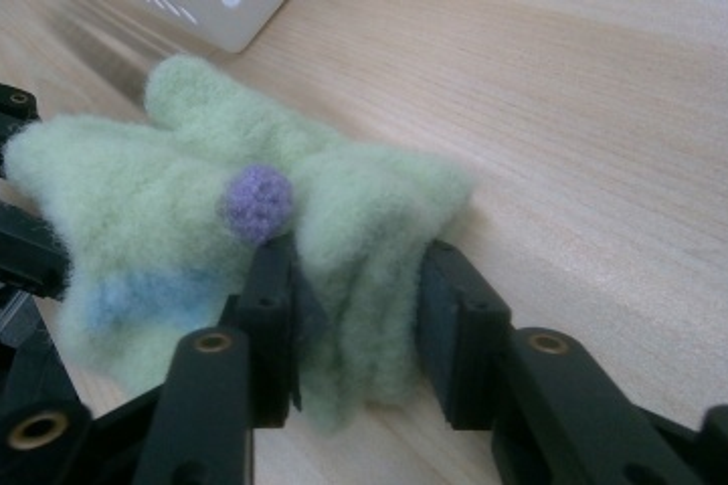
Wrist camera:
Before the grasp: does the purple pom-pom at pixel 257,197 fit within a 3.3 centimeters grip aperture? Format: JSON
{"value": true}

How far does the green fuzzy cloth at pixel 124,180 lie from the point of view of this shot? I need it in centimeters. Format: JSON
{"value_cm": 11.4}

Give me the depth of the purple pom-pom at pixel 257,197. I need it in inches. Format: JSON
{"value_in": 3.6}

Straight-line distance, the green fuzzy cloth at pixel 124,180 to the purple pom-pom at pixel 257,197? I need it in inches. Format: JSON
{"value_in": 1.7}

